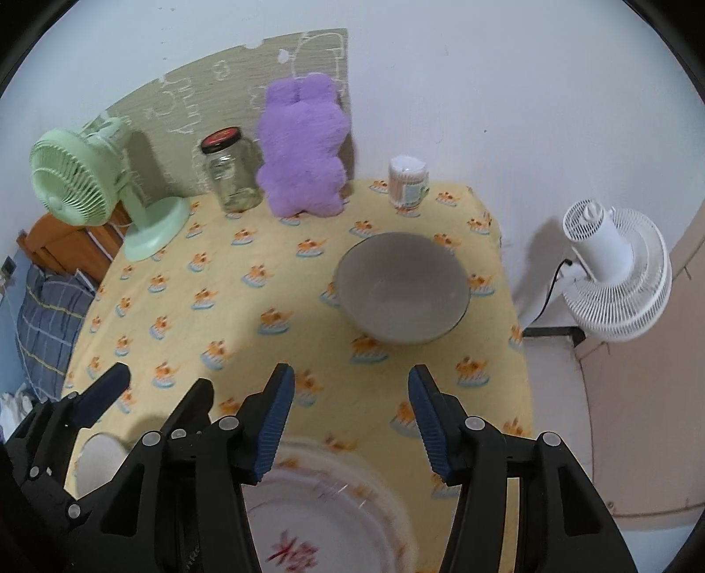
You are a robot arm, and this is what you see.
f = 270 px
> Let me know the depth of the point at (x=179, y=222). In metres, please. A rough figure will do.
0.42 metres, roughly.
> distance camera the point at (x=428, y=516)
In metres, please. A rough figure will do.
That's 0.19 metres.
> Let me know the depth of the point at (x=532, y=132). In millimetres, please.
It's about 329 millimetres away.
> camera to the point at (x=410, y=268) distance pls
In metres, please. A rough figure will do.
Its depth is about 0.28 metres.
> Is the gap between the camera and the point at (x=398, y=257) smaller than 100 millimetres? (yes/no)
no
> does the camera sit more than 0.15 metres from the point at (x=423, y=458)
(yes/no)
yes
